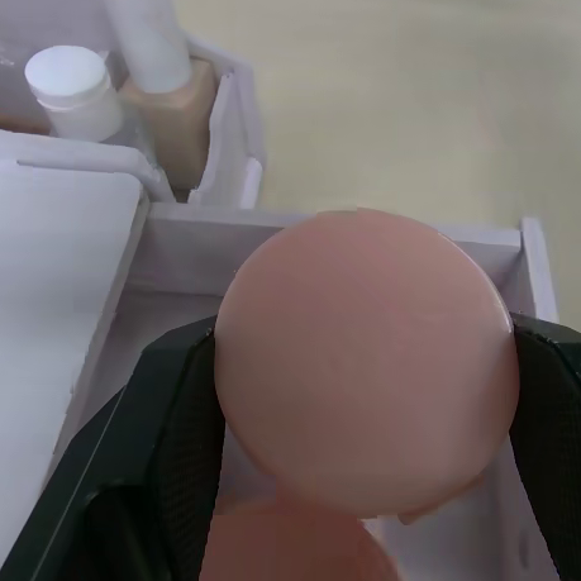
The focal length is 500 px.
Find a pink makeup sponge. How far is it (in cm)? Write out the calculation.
Pixel: (368, 371)
Edges: (350, 211), (380, 514)
Size in the image = √((380 - 350)² + (514 - 211)²) = 304 px
Real size ≈ 5.3 cm
Depth = focal length × real size / size in the image = 500 × 5.3 / 304 = 8.7 cm
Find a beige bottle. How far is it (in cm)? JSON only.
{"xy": [171, 86], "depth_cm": 20.1}
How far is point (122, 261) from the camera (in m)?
0.111
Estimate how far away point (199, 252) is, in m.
0.131
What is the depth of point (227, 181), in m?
0.222
